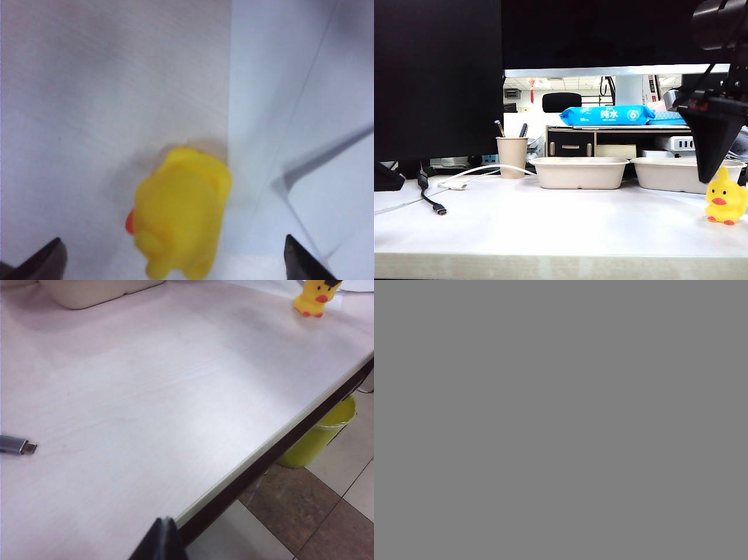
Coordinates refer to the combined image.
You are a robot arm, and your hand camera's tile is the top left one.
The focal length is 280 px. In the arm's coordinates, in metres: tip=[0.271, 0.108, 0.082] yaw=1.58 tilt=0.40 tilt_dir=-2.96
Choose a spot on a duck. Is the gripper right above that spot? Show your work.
Duck: at (180, 220)
Spot straight below the gripper: (176, 239)
Error right in the picture: about 0.001 m
Error up in the picture: about 0.006 m
Picture right, in the arm's axes = (cos(yaw), sin(yaw)) = (cos(1.58), sin(1.58)) = (-0.009, 1.000)
Picture up, in the arm's axes = (-sin(yaw), cos(yaw)) = (-1.000, -0.009)
Move = error right * picture right + error up * picture up = 0.001 * (-0.009, 1.000) + 0.006 * (-1.000, -0.009) = (-0.006, 0.001) m
New position = tip + move = (0.271, 0.108) + (-0.006, 0.001) = (0.265, 0.109) m
Length of the move = sqrt((-0.006)^2 + 0.001^2) = 0.006 m
Lined up (within 0.02 m)? 0.006 < 0.02, so yes
